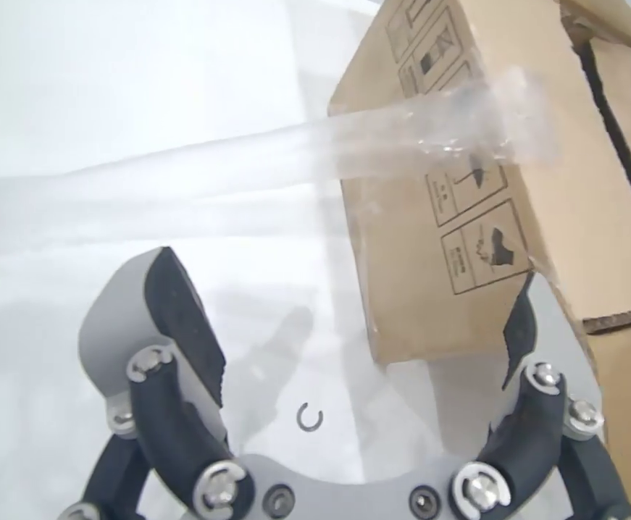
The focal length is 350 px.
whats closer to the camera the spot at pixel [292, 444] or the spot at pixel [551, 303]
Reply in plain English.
It's the spot at pixel [551, 303].
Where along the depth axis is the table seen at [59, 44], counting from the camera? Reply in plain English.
Estimated at 25.5 cm.
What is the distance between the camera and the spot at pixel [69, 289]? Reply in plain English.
About 21.2 cm.
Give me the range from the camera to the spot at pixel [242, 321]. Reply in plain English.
About 23.9 cm from the camera.
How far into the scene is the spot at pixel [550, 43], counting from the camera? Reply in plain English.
I'd say 19.1 cm.
